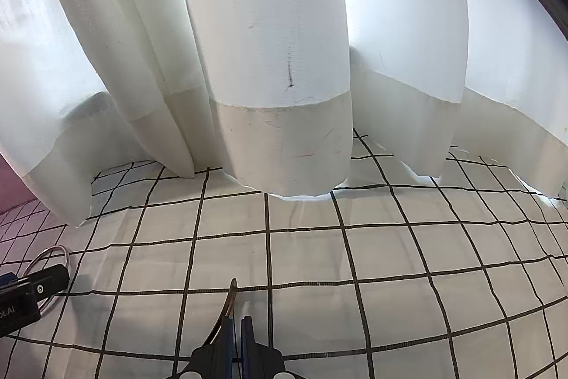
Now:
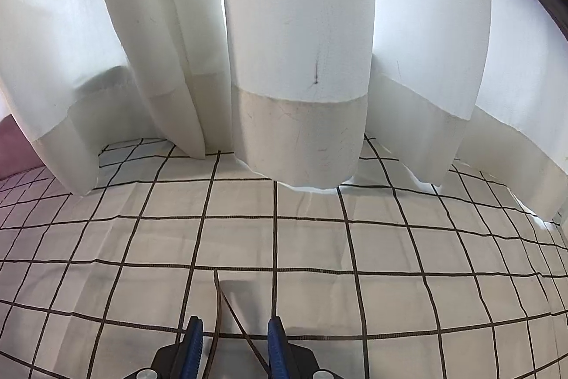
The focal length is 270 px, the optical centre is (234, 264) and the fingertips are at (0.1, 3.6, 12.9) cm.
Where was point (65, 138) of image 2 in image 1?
[54, 171]
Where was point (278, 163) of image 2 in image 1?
[265, 174]
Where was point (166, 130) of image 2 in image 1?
[152, 152]
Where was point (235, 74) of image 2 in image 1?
[210, 88]
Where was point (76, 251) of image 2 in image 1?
[74, 283]
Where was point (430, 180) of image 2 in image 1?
[428, 172]
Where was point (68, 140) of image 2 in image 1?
[57, 173]
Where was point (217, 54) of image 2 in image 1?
[192, 69]
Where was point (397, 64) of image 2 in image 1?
[379, 56]
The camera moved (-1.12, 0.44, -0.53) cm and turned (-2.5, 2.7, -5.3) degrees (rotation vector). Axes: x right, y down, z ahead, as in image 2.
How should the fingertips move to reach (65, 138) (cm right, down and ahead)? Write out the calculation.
In image 1: (54, 171)
Lens distortion: significant, but it mostly cancels in the depth
Without the rotation = (54, 171) rotated by (2.5, -2.7, 5.3) degrees = (42, 136)
Shift in x = 42 − 65 = -23 px
Pixels from centre = 42 − 234 = -192 px
Depth = (focal length × move right − pixels from centre × move ahead) ÷ shift = (270 × (-1.12) − (-192) × (-0.53)) ÷ (-23) = (-302.4 − 101.76) ÷ (-23) = -404.16 ÷ (-23) = 17.6 cm
Right of the camera ≈ -14.3 cm
Down from the camera ≈ -10.6 cm
From the fingertips = (right, down, depth) − fingertips = (-14.3, -10.6, 17.6) − (0.1, 3.6, 12.9) = (-14.4, -14.2, 4.7) cm
If I closed now, would that point be between the fingertips? no
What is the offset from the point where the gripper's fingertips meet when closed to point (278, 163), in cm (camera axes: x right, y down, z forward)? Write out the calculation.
In image 1: (265, 174)
Lens distortion: small
Without the rotation = (265, 174) rotated by (2.5, -2.7, 5.3) degrees = (261, 164)
Shift in x = 261 − 278 = -17 px
Pixels from centre = 261 − 234 = 27 px
Depth = (focal length × move right − pixels from centre × move ahead) ÷ shift = (270 × (-1.12) − 27 × (-0.53)) ÷ (-17) = (-302.4 − (-14.31)) ÷ (-17) = -288.09 ÷ (-17) = 16.9 cm
Right of the camera ≈ 2.9 cm
Down from the camera ≈ -6.7 cm
From the fingertips = (right, down, depth) − fingertips = (2.9, -6.7, 16.9) − (0.1, 3.6, 12.9) = (2.8, -10.3, 4.0) cm
If I closed now, would that point be between the fingertips? no
